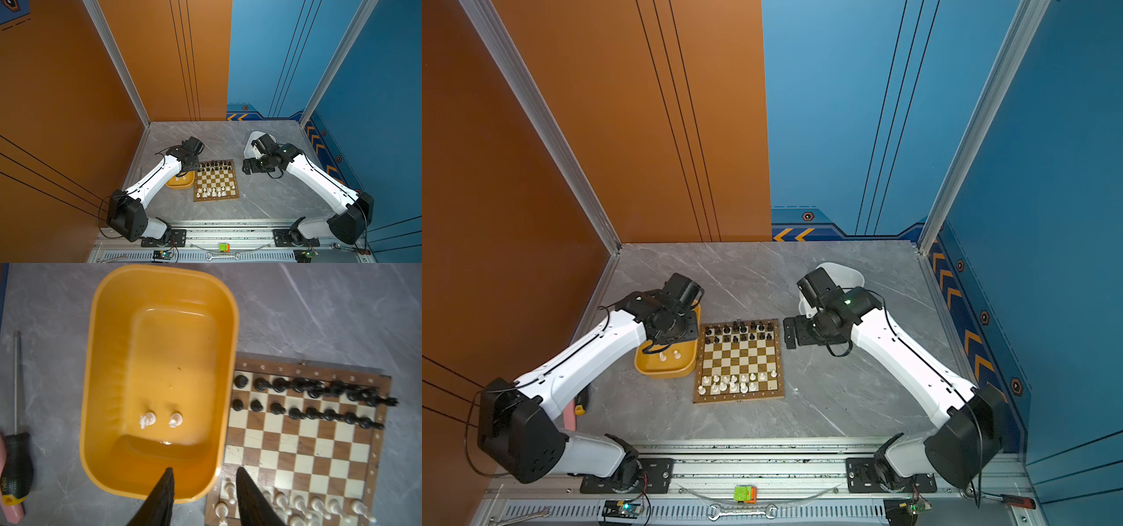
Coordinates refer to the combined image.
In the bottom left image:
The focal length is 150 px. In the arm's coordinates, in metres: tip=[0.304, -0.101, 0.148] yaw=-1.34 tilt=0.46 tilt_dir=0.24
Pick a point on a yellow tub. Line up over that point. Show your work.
Yellow tub: at (159, 331)
Spot straight below the gripper: (205, 426)
Offset right in the picture ≈ -0.067 m
Offset up in the picture ≈ 0.137 m
Picture right, in the arm's axes = (cos(yaw), sin(yaw)) = (cos(-1.34), sin(-1.34)) = (0.229, -0.973)
Picture up, in the arm's axes = (-sin(yaw), cos(yaw)) = (0.973, 0.229)
Move = offset right * picture right + offset up * picture up = -0.067 * (0.229, -0.973) + 0.137 * (0.973, 0.229) = (0.118, 0.097) m
Target = tip + move = (0.304, -0.101) + (0.118, 0.097) = (0.422, -0.004) m
Distance to move = sqrt(0.118^2 + 0.097^2) = 0.153 m
Lined up to begin with (within 0.02 m)? 0.153 >= 0.02, so no
